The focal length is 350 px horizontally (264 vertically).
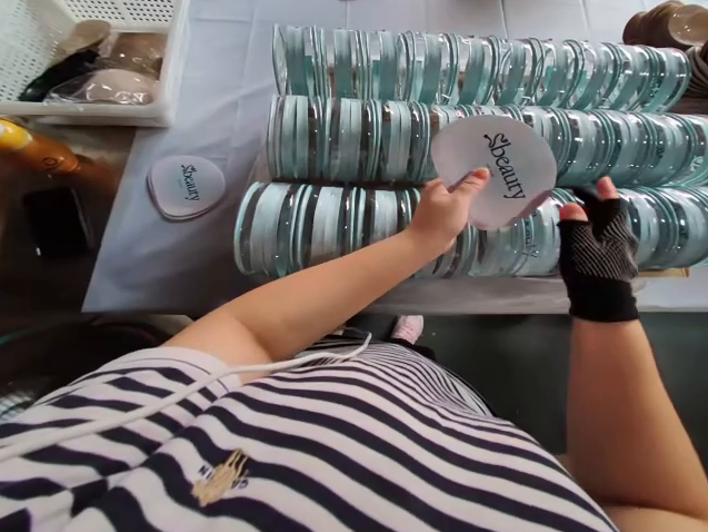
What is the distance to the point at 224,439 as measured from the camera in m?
0.199

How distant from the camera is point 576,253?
28.8cm

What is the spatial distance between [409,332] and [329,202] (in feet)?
3.380

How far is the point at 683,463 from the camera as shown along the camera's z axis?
0.944 ft

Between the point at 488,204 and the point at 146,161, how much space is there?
0.650 metres

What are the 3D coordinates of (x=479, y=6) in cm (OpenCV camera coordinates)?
(31.8, -87.3, 71.3)

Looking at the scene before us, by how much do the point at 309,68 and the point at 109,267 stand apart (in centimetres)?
55.0

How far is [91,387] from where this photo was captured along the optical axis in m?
0.225

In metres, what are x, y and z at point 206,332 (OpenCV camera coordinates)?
(-0.112, 0.064, 0.307)

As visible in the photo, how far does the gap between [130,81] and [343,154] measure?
454 millimetres

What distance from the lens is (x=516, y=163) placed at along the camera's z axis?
0.333 meters

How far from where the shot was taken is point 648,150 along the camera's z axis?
0.431 m

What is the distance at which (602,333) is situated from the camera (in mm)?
294

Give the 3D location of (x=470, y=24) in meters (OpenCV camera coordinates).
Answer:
(0.286, -0.788, 0.707)

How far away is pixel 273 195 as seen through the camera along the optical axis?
0.414m

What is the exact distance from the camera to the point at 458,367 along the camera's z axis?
1.463 metres
